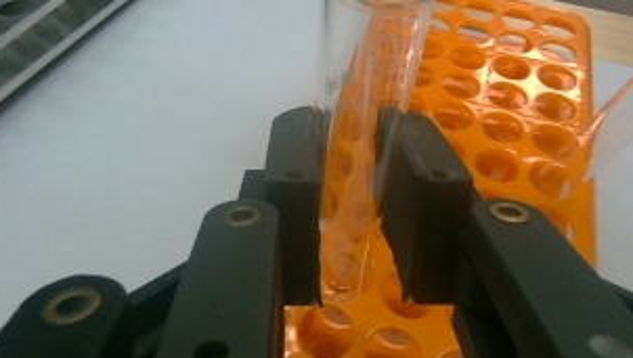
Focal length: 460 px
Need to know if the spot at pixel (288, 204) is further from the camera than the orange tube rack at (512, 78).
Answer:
nope
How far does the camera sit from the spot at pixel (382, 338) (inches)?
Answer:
approx. 6.0 inches
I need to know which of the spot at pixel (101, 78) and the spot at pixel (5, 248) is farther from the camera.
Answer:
the spot at pixel (101, 78)
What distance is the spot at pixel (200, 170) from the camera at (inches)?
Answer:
approx. 9.9 inches
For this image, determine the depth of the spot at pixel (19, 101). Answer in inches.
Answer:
approx. 11.1 inches
